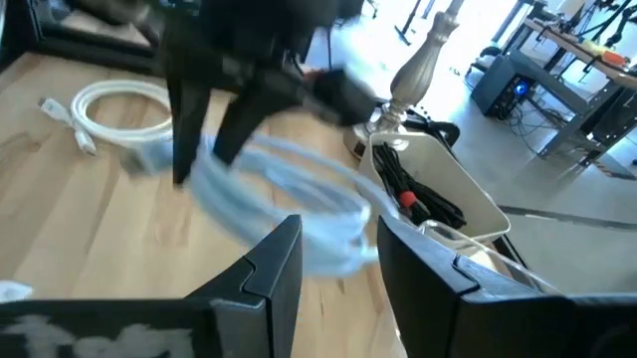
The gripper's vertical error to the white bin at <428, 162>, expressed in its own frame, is 10.5 centimeters down.
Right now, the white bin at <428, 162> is 44.4 centimeters from the gripper tips.
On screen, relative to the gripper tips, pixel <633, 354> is lower.
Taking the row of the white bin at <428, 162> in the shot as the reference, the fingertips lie below it.
